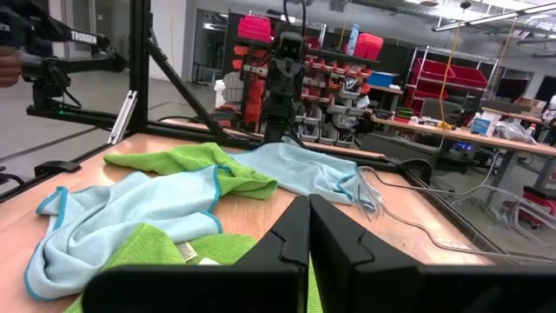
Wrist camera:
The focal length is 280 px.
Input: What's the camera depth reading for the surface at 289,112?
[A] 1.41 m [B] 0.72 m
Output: B
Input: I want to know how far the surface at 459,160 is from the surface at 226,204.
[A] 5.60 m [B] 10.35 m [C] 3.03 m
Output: C
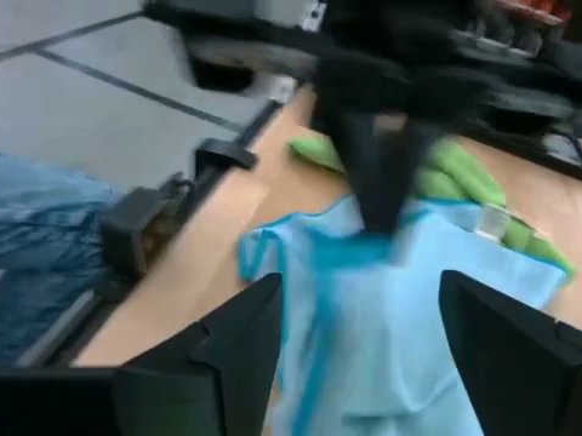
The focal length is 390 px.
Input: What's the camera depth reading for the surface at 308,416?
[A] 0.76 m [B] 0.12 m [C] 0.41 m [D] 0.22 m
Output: D
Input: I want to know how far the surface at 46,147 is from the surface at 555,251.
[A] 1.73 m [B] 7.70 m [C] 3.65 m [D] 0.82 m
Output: A
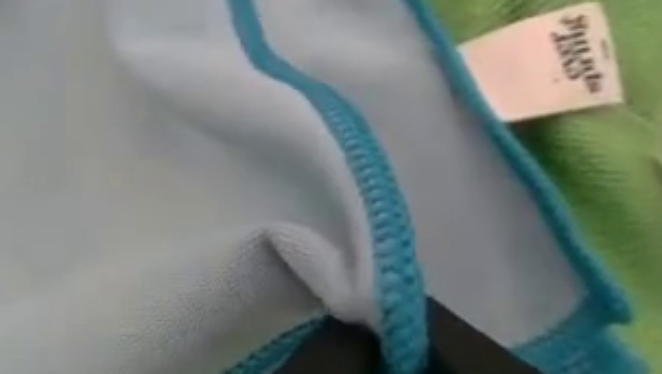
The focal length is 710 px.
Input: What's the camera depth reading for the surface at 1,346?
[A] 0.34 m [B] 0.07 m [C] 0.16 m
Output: C
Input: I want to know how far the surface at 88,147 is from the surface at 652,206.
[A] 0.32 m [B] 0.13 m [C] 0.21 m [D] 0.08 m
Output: B
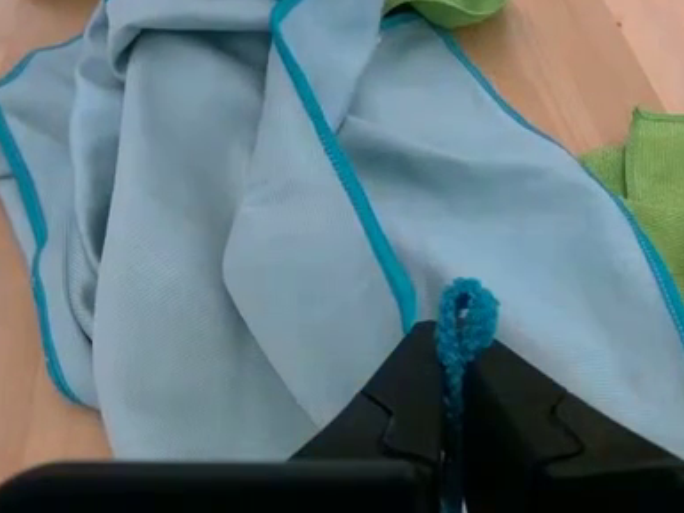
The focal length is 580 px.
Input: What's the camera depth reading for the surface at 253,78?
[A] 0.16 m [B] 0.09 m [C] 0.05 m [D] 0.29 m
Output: D
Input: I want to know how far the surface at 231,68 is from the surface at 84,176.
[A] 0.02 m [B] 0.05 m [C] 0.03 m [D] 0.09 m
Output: D
